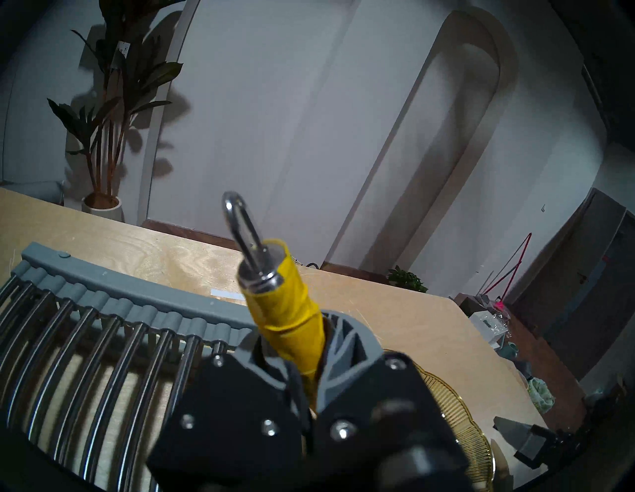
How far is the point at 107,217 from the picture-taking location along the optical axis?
45.13 inches

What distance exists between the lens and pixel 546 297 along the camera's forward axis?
9.224ft

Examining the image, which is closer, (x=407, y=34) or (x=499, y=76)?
(x=407, y=34)

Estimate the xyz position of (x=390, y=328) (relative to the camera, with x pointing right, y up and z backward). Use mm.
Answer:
(126, -134, -377)

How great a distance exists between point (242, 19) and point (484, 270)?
131.09 inches

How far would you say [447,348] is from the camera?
0.390m

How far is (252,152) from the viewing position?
1519 millimetres

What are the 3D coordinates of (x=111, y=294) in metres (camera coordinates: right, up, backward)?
(-0.129, -0.033, -0.138)

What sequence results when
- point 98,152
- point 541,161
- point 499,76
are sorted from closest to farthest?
point 98,152, point 499,76, point 541,161

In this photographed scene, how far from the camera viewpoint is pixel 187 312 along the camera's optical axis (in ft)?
0.499

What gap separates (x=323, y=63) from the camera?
1324 mm

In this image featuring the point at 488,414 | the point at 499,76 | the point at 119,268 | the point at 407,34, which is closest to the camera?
the point at 119,268

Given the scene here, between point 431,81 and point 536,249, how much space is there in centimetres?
282.8

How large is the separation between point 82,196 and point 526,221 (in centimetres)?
406.9

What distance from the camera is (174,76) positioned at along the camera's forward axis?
3.283 ft

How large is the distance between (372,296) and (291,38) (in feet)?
4.943

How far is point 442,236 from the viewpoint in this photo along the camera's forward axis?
6.520 feet

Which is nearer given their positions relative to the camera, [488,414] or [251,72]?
[488,414]

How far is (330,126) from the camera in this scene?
4.456 ft

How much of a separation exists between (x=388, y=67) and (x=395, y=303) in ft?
4.546

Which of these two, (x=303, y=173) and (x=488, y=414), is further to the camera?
(x=303, y=173)

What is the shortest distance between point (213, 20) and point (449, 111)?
1.664m

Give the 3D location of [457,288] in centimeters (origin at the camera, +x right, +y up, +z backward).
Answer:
(152.6, -46.8, -242.1)
